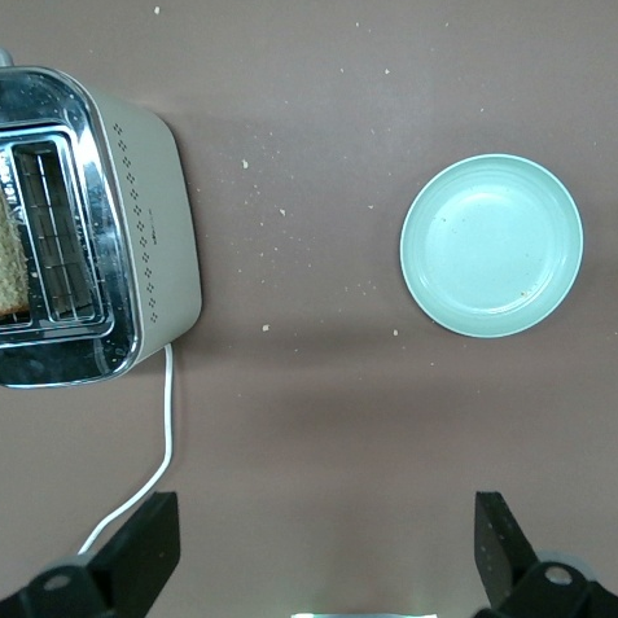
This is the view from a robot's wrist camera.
Suppose the image is mirrored across its horizontal midline. Is the toaster then right or left of centre?
Answer:
Left
If the gripper needs to retreat from the toaster, does it go left or right from the camera's viewpoint?
Answer:
Right
